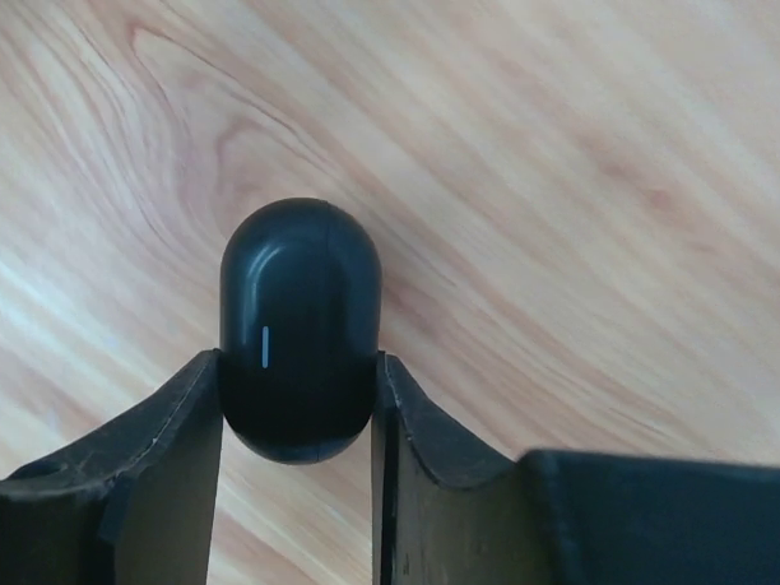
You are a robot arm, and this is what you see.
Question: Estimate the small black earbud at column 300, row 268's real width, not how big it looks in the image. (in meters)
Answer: Something like 0.04 meters.

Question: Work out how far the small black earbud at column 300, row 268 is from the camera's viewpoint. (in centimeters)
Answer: It's roughly 12 centimeters from the lens.

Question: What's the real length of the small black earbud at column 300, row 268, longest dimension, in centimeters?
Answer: Around 6 centimeters long.

